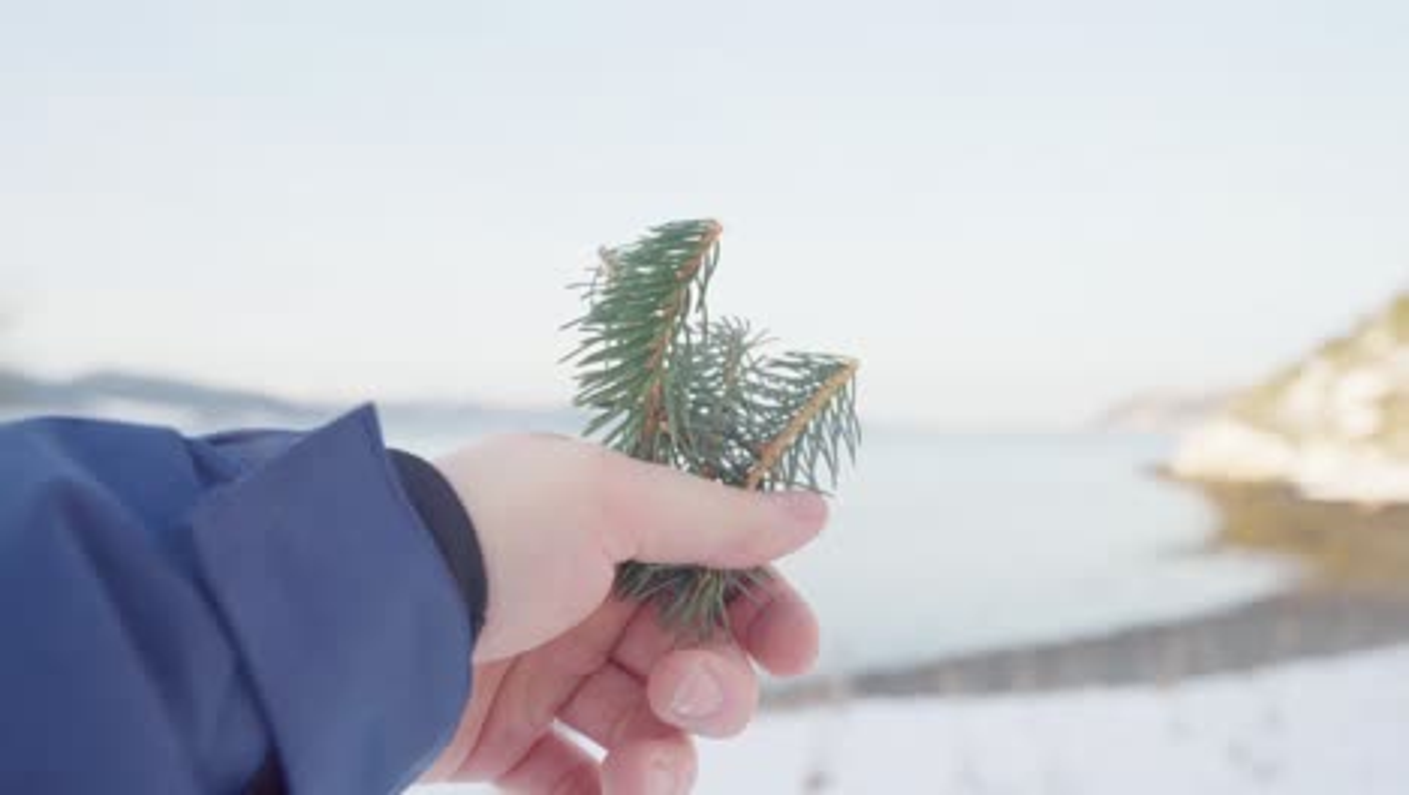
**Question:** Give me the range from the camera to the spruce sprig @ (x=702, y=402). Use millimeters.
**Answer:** Along the camera's viewing axis, the spruce sprig @ (x=702, y=402) is 482 millimeters out.

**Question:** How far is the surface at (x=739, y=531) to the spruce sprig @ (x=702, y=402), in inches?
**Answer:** In the real scene, the surface at (x=739, y=531) and the spruce sprig @ (x=702, y=402) are separated by 1.5 inches, point to point.

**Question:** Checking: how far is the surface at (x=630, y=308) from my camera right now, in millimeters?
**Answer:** From where the picture was taken, the surface at (x=630, y=308) is about 476 millimeters away.

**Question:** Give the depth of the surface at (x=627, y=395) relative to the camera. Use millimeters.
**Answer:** The estimated depth of the surface at (x=627, y=395) from the camera is 483 millimeters.

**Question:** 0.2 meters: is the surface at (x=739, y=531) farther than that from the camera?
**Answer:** yes

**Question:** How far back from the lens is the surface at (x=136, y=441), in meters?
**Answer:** In camera coordinates, the surface at (x=136, y=441) has a depth of 0.405 meters.

